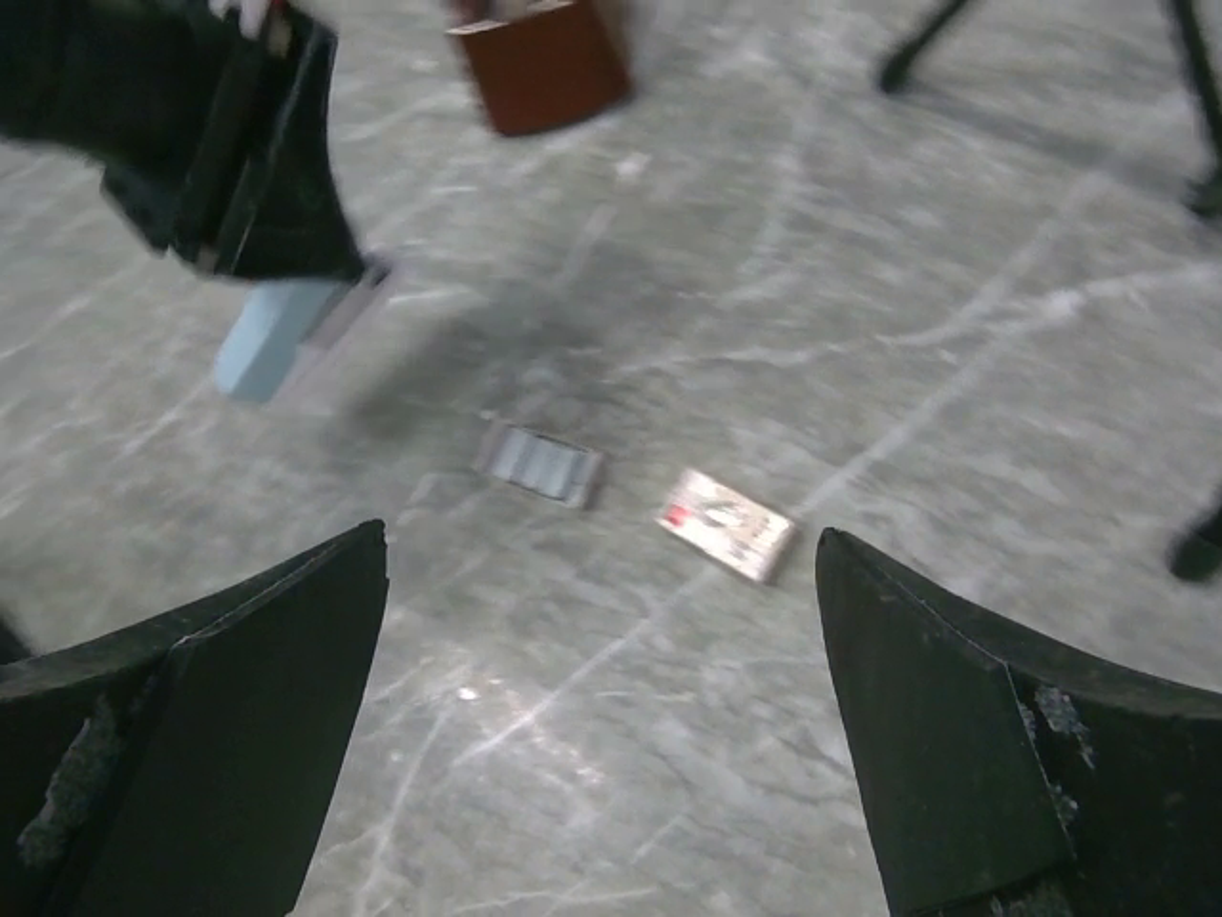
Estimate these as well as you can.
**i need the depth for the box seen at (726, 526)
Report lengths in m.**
0.336 metres, roughly.

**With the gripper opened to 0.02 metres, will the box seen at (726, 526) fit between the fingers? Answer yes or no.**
no

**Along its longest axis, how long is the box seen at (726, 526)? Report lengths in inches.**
I make the box seen at (726, 526) about 2.3 inches.

